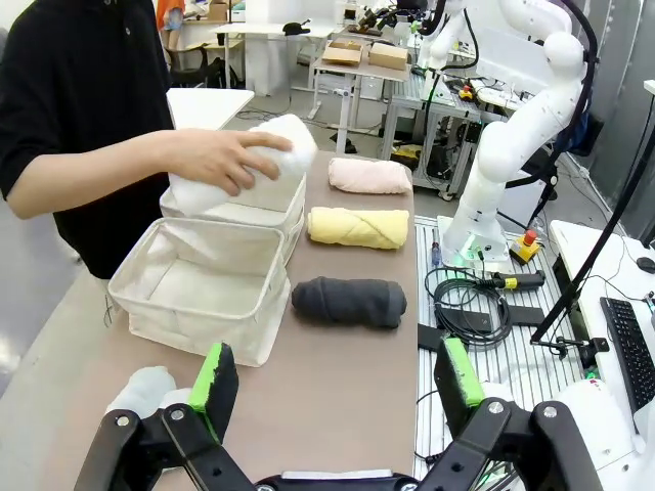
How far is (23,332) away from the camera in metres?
1.489

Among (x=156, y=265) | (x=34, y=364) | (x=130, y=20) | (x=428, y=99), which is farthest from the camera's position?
(x=428, y=99)

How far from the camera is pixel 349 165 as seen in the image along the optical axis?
102.5cm

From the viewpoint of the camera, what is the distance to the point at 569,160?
11.665ft

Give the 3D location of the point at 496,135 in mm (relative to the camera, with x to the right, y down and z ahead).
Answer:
(434, -291, 845)

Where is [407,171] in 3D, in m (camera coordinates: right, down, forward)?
(0.262, -0.252, 1.154)

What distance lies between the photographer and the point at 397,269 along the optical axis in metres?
0.821

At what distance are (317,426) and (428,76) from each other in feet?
8.152

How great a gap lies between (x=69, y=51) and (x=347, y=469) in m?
0.835

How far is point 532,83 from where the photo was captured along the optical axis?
1.961 metres

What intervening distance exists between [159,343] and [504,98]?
245.0cm

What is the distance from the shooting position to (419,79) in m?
2.439

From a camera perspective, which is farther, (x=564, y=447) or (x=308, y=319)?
(x=308, y=319)

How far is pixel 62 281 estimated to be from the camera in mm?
1787

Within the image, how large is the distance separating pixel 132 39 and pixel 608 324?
4.430 ft

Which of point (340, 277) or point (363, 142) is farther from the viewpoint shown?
point (363, 142)

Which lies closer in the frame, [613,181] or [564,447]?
[564,447]

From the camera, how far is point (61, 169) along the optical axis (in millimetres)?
426

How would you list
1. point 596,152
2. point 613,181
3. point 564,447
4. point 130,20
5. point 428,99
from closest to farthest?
point 564,447
point 130,20
point 428,99
point 613,181
point 596,152

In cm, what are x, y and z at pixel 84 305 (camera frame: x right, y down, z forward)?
(-129.1, 29.7, 167.5)

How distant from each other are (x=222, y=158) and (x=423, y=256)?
0.740m

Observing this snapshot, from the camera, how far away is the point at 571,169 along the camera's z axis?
11.292ft

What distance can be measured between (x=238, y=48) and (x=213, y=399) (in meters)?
4.065
